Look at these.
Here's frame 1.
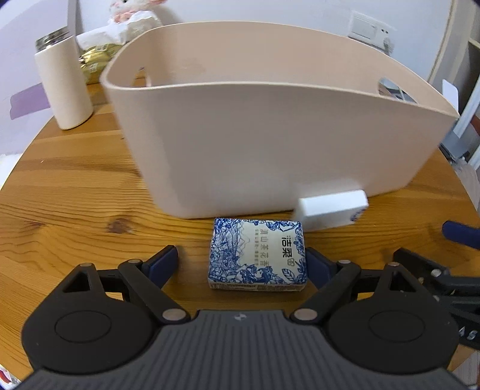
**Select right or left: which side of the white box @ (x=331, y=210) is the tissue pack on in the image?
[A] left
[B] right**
A

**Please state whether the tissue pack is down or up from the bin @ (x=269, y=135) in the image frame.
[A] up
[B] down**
B

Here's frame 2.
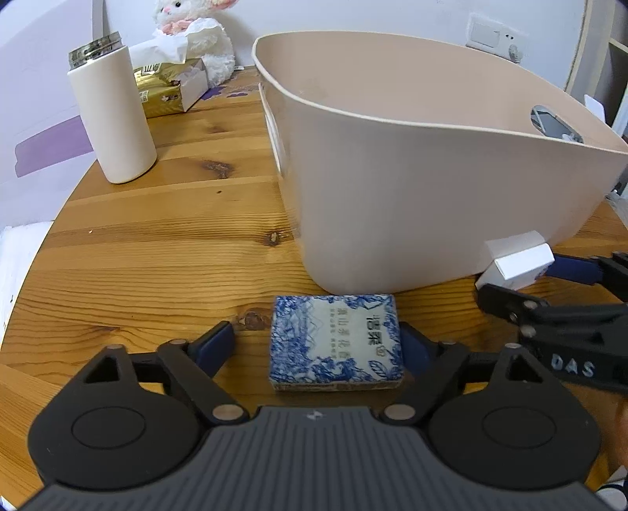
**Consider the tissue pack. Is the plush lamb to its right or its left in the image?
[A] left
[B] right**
A

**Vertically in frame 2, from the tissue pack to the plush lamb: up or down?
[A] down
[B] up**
B

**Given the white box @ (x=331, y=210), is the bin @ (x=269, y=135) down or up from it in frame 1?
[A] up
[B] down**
A

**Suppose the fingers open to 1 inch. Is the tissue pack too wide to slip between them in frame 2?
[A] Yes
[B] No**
A

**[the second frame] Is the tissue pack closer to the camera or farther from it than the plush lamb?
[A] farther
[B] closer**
B

